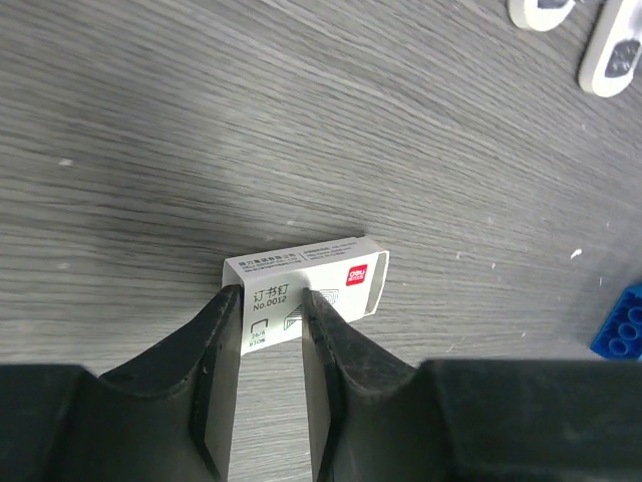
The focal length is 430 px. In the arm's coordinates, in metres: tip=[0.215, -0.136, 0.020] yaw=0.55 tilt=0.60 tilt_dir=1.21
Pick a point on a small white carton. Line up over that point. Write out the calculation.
Small white carton: at (340, 266)
Going straight down, the gripper lands at: (267, 295)
Offset right in the image ~ 0.027 m
Offset up in the image ~ 0.007 m
Image right, in the arm's axes = (cos(yaw), sin(yaw)) = (cos(0.55), sin(0.55)) = (0.853, 0.523)
Image up, in the arm's axes = (-sin(yaw), cos(yaw)) = (-0.523, 0.853)
Move = offset right * image right + offset up * image up = 0.027 * (0.853, 0.523) + 0.007 * (-0.523, 0.853) = (0.019, 0.020) m
New position = tip + move = (0.215, -0.136) + (0.019, 0.020) = (0.234, -0.116) m
Distance to move = sqrt(0.019**2 + 0.020**2) = 0.028 m
Lined up before the move (within 0.02 m)? 0.028 >= 0.02, so no
